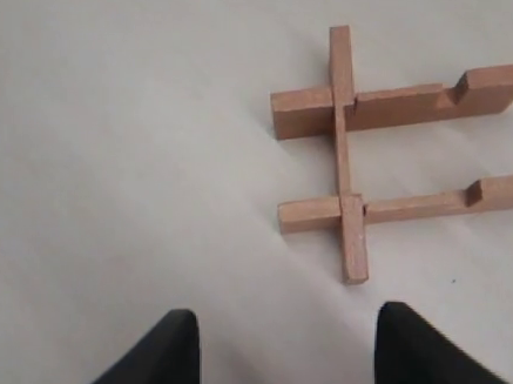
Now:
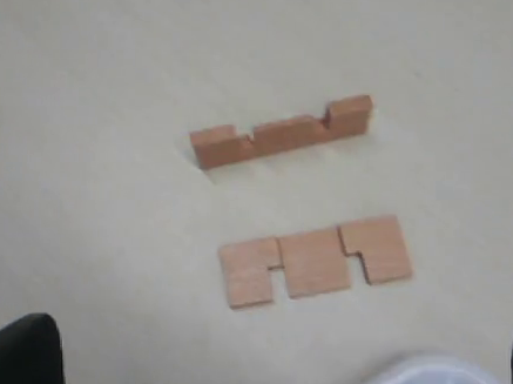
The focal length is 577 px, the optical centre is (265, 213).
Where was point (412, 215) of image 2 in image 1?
out of view
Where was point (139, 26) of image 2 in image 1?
out of view
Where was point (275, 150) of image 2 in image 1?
[377, 124]
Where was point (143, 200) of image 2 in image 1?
[199, 173]
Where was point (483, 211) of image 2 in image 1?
out of view
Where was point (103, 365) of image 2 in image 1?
out of view
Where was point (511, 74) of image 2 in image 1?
out of view
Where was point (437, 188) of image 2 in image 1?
out of view
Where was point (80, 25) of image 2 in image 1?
out of view
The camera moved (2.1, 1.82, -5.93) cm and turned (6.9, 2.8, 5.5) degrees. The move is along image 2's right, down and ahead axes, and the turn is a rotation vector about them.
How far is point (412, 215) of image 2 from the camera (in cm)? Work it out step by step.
Match in image 1: out of view, so can't triangulate
Estimated depth ≈ 24.8 cm
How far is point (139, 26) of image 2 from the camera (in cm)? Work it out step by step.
Match in image 1: out of view, so can't triangulate
Estimated depth ≈ 28.0 cm
